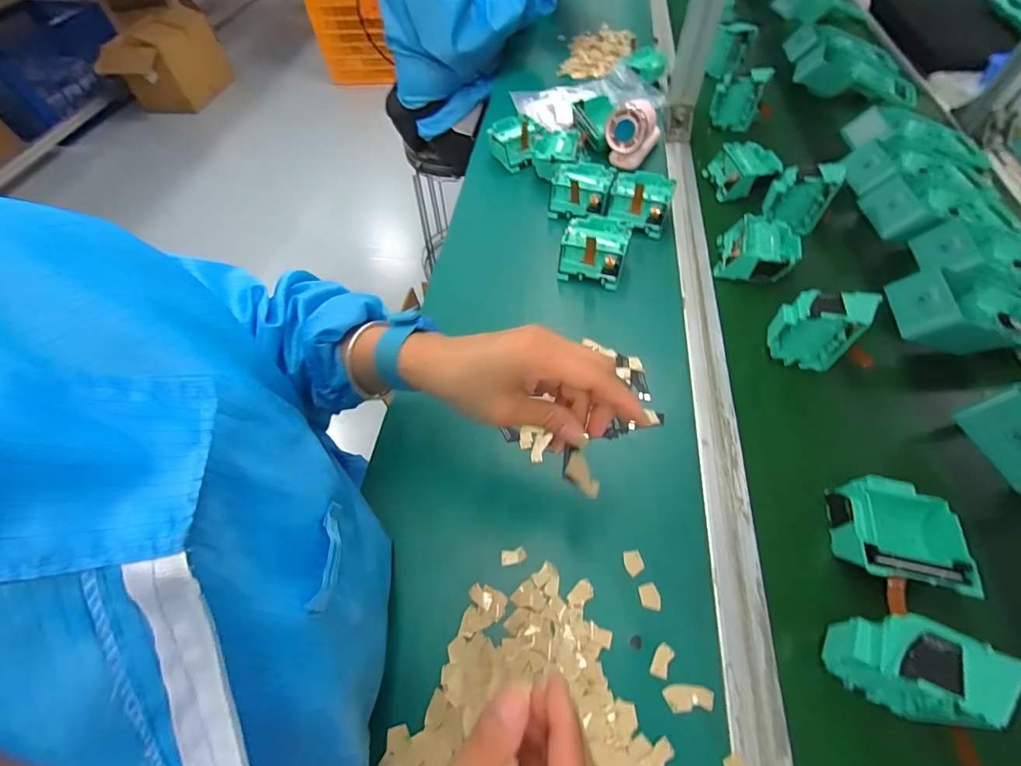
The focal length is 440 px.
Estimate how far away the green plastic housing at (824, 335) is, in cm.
42.7
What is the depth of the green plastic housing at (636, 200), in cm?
56.3
